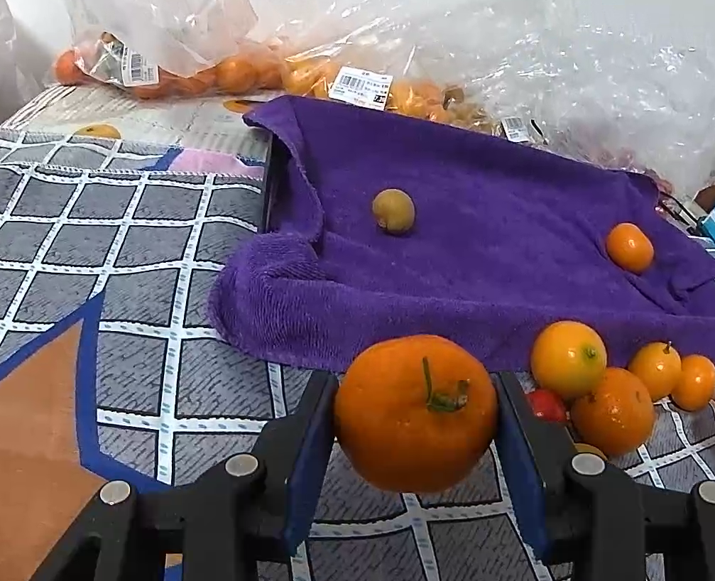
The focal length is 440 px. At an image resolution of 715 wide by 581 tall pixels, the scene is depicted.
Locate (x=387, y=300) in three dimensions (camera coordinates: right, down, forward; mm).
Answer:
(11, 4, 160)

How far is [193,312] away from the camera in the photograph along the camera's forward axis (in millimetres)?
173

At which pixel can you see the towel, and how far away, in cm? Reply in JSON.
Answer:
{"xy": [492, 233], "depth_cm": 28.1}

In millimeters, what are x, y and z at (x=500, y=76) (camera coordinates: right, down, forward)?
(139, -217, 386)

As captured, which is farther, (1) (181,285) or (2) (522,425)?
(1) (181,285)

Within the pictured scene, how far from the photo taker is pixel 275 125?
9.83 inches

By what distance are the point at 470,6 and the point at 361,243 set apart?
31.2 cm

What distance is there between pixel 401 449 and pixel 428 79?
39.1cm

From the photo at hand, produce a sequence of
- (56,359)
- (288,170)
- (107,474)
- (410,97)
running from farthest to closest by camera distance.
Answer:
1. (410,97)
2. (288,170)
3. (56,359)
4. (107,474)

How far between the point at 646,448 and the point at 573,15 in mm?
498

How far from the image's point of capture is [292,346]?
0.166m

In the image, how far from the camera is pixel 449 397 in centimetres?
9.6

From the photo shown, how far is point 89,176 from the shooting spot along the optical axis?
0.229 meters

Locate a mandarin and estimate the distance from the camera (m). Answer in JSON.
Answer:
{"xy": [417, 412], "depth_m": 0.095}

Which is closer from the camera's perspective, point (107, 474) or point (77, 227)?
point (107, 474)

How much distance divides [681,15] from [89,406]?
0.731m

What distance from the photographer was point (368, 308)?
15.7 cm

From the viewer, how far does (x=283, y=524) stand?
6.9 centimetres

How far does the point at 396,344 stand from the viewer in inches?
4.28
